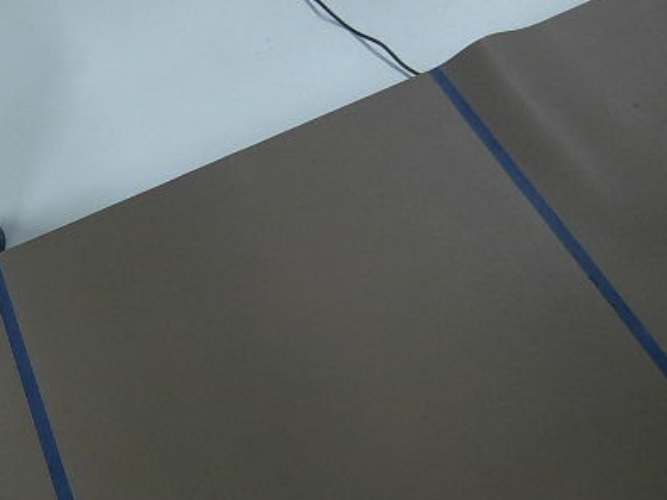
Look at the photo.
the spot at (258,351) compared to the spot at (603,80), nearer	spot at (258,351)
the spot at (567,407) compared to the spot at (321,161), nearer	spot at (567,407)
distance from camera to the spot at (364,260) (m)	0.596
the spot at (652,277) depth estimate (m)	0.578
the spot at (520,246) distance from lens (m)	0.596
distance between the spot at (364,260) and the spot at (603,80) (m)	0.260
